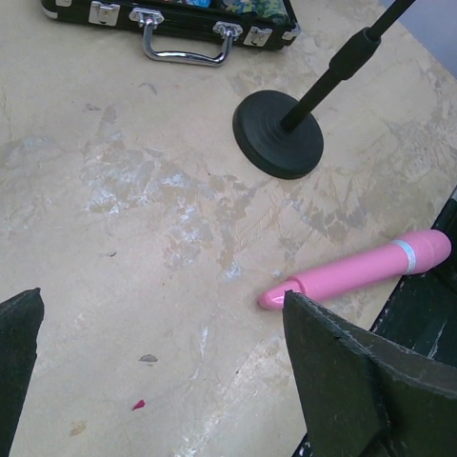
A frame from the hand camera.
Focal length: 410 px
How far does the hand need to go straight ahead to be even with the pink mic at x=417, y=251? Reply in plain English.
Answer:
The approach depth from the fingertips to the pink mic is about 0.180 metres.
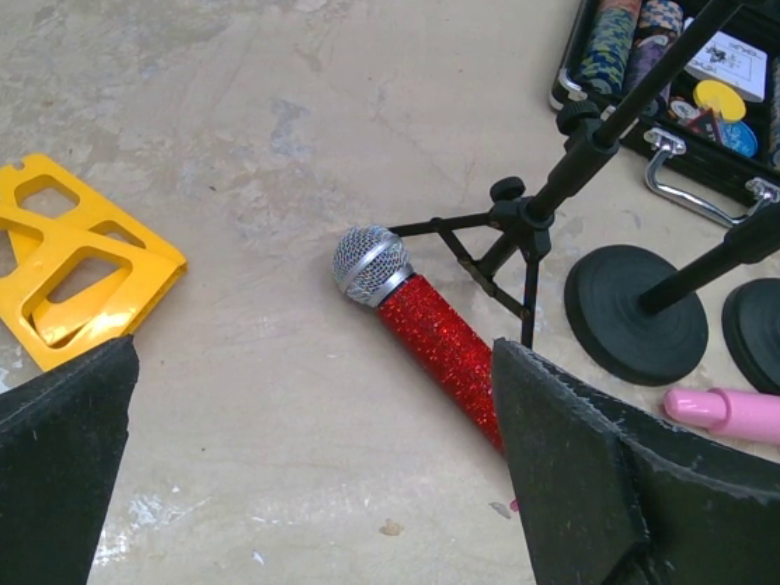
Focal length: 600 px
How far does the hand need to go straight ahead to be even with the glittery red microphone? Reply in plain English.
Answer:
The approach depth from the fingertips to the glittery red microphone is about 0.155 metres.
